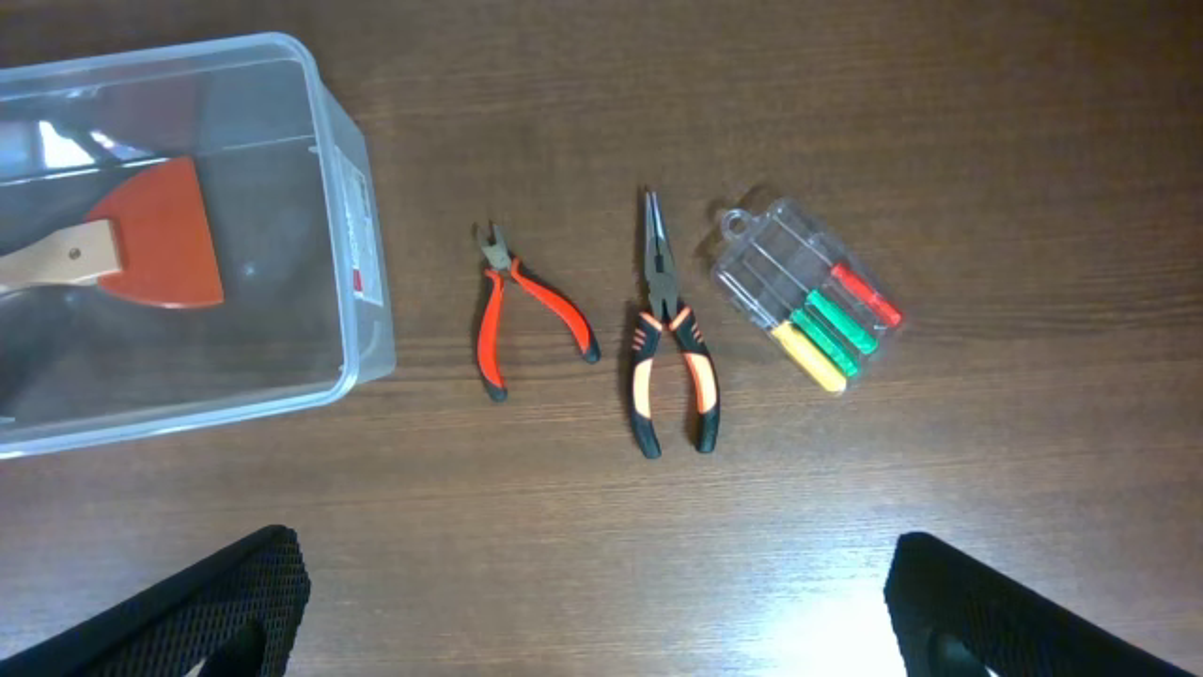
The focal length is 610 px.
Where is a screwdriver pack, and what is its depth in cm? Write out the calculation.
Location: (792, 279)
Edges: (723, 214), (877, 357)
Apparent size = sqrt((877 - 723)^2 + (357 - 214)^2) = 210 px
Real size ≈ 13.6 cm
Distance from the camera = focal length * real size / apparent size = 610 * 13.6 / 210 = 39.5 cm
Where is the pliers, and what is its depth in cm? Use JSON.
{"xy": [502, 264], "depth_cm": 38.9}
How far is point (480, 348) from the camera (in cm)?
38.6
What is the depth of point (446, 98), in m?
0.400
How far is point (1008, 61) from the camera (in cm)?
40.3
